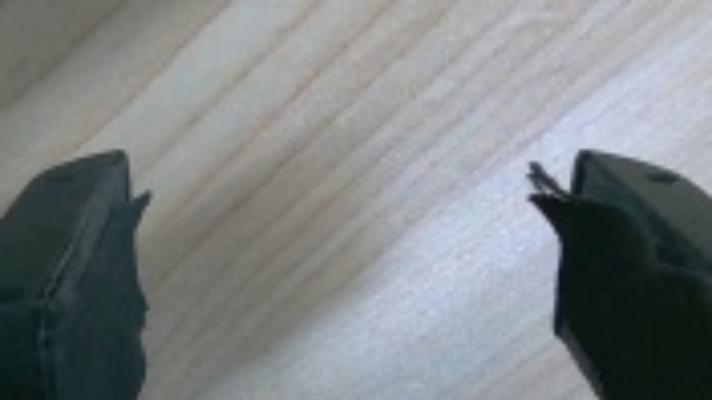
pixel 568,127 depth (from camera)	14.4 cm
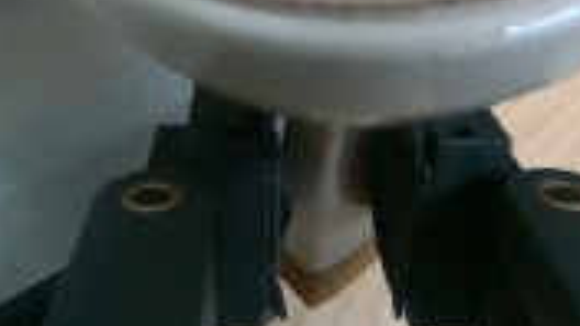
pixel 400,156 depth (from camera)	9.2 cm
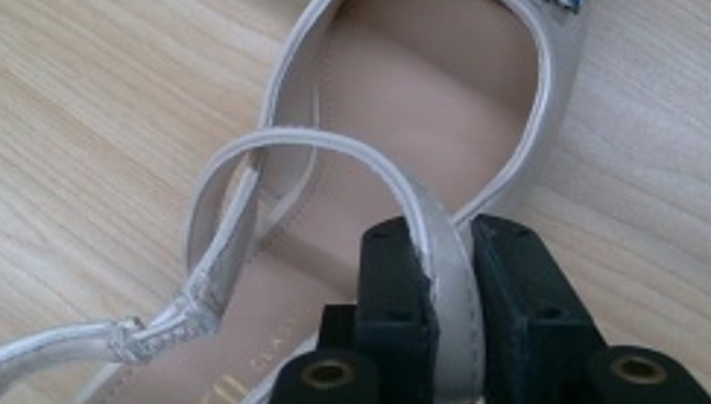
pixel 495,226 depth (from camera)	11.2 cm
